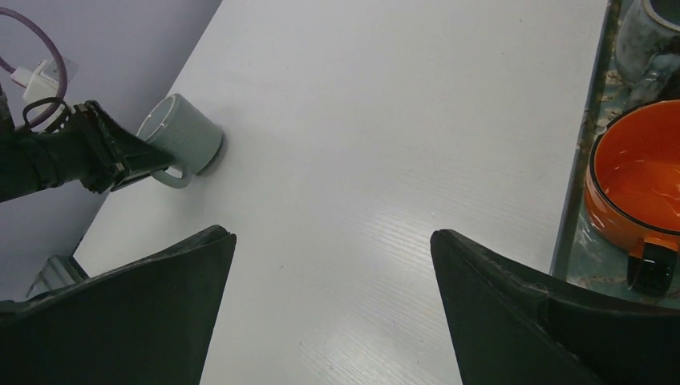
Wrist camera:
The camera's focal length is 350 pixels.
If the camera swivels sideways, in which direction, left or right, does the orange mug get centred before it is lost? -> right
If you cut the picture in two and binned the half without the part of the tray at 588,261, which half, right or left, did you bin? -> left
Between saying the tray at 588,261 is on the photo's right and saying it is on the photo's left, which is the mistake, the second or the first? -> the second
